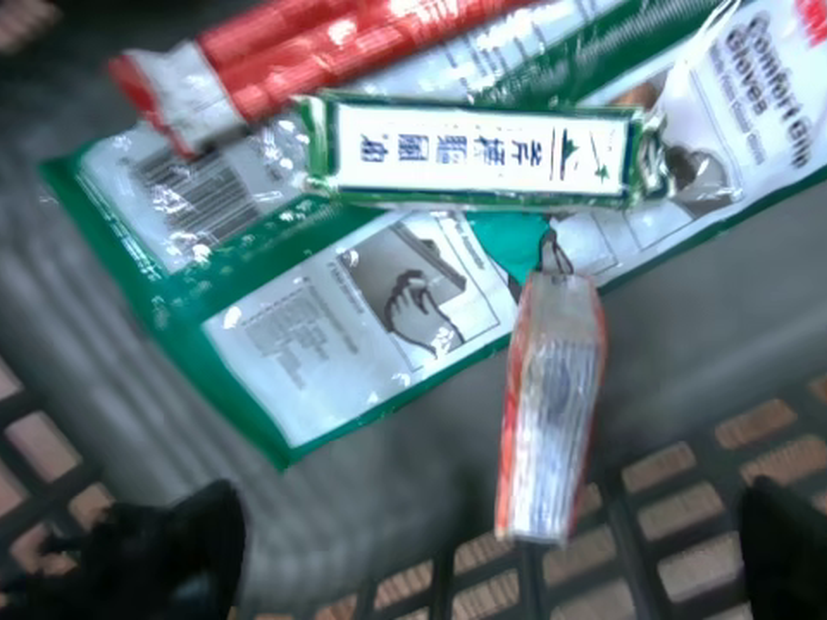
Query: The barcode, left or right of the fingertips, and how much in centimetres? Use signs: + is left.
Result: 10.2
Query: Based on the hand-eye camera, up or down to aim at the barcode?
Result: up
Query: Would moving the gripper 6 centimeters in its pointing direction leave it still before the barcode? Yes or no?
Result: Yes.
